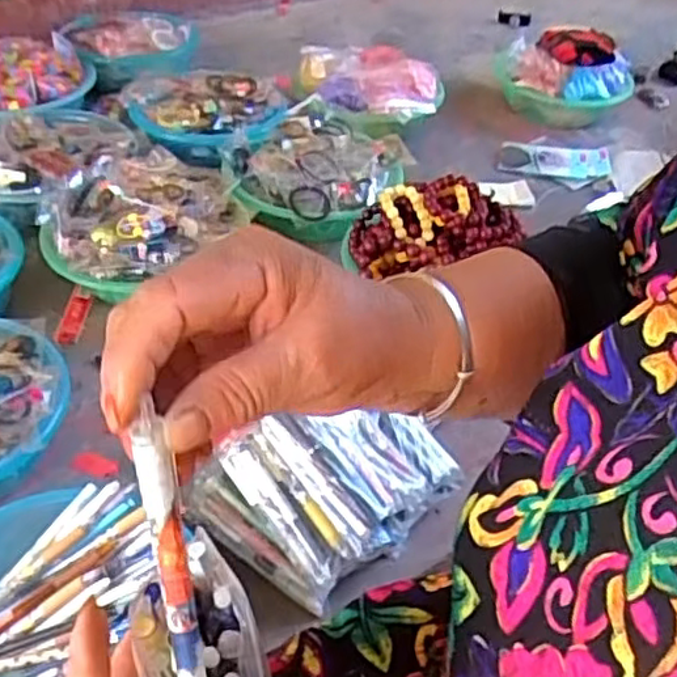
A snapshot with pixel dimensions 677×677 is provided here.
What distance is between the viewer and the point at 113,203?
3.107 feet

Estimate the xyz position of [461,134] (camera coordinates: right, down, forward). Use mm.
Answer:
(201, -333, 1311)

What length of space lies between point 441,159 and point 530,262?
35.86 inches

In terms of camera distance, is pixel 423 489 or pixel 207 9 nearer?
pixel 423 489

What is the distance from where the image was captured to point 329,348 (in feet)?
0.87

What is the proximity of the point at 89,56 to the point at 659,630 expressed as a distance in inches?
52.79

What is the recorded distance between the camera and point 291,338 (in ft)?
0.86

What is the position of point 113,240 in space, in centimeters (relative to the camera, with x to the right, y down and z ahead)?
(-25.3, -11.0, 91.4)

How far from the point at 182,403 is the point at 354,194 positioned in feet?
2.72

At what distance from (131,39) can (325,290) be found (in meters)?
1.25

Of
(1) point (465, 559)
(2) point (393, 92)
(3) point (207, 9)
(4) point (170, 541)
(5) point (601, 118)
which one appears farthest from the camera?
(3) point (207, 9)

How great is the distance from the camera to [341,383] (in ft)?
0.88

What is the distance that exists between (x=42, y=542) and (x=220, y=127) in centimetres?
69.9

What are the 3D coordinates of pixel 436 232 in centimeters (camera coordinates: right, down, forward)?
(11.1, -12.0, 90.3)

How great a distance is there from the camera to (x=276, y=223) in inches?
40.88

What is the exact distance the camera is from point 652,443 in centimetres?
23.0

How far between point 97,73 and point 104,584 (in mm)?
968

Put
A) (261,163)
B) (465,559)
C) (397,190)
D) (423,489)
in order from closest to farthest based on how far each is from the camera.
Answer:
(465,559), (423,489), (397,190), (261,163)

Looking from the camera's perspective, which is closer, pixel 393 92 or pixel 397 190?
pixel 397 190

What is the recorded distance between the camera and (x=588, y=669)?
23.4cm

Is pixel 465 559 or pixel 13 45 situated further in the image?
pixel 13 45

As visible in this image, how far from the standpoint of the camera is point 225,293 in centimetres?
25.4

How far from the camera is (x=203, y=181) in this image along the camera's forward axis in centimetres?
102.9
